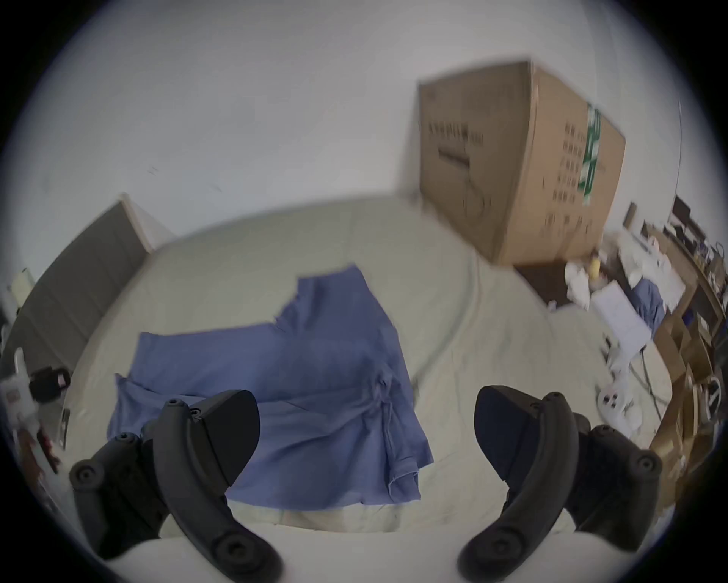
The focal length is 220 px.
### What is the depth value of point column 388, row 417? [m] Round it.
I'd estimate 0.25 m.

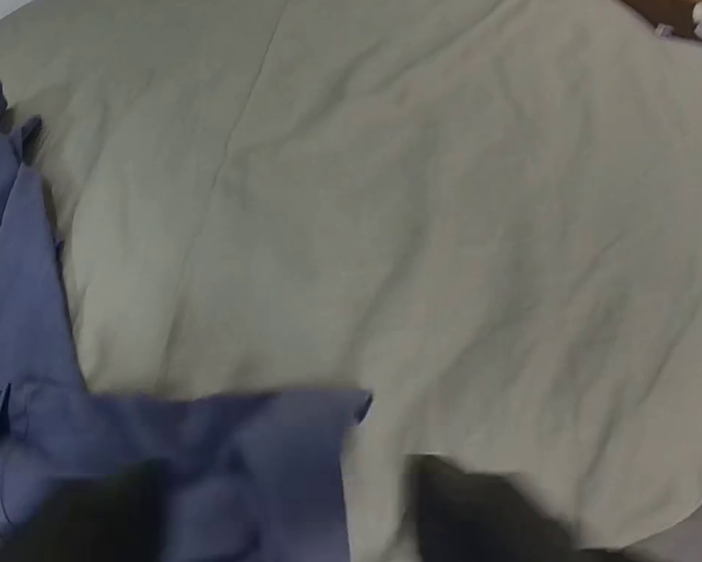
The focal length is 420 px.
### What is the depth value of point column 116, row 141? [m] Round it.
I'd estimate 0.31 m.

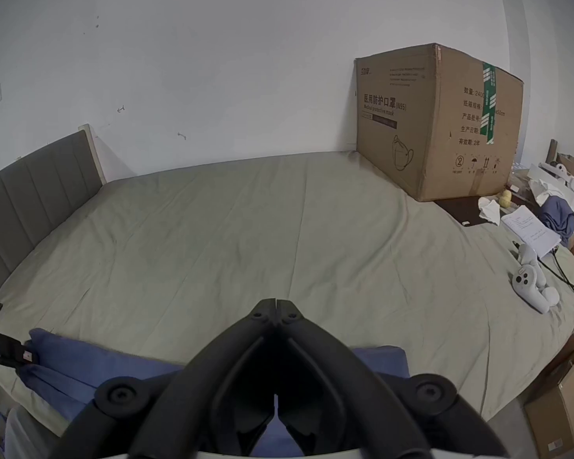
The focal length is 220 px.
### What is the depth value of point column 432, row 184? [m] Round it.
I'd estimate 0.61 m.

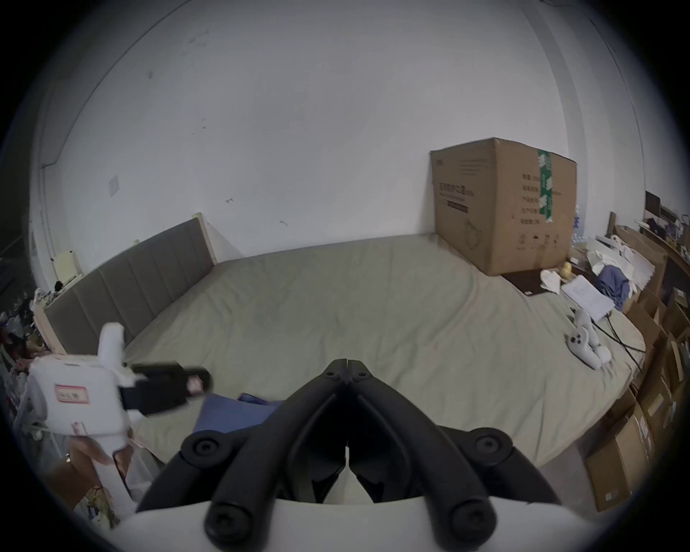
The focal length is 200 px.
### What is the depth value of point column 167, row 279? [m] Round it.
I'd estimate 0.81 m.

